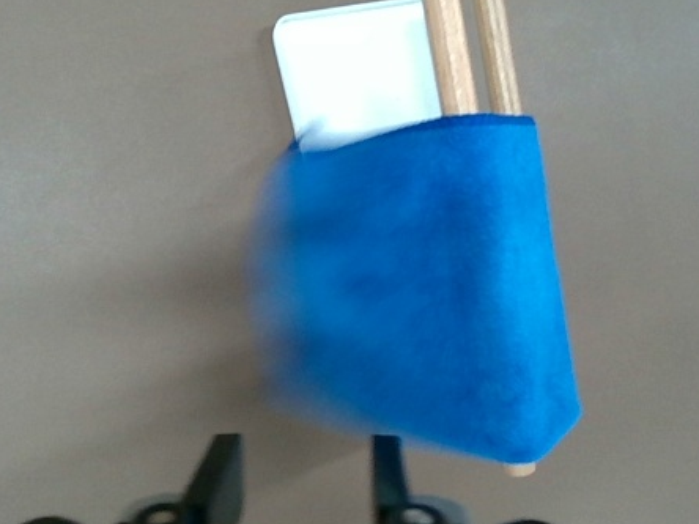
Compared with the towel located at column 427, row 280, is the plate located at column 355, row 68 farther from the camera? -> Yes.
Please compute the straight-line distance between the rods located at column 440, row 7 and the plate located at column 355, row 68. (Unit: meters) -> I get 0.128 metres.
Find the depth of the rods located at column 440, row 7. (Unit: meters) -> Approximately 0.241 metres.
What's the z-distance of the spot at pixel column 238, row 431 from the camera? (Unit: meters) -> Around 0.356 metres.
What depth would a depth sensor at the camera report for the spot at pixel column 698, row 416? (Unit: meters) -> It's roughly 0.472 metres from the lens.
If you stretched a string from the towel located at column 427, row 280 straight to the spot at pixel column 389, row 254, how long would it be? (Unit: meters) -> Close to 0.023 metres.
camera to the spot at pixel column 463, row 315 distance pls
(Unit: meters) -> 0.249 metres.
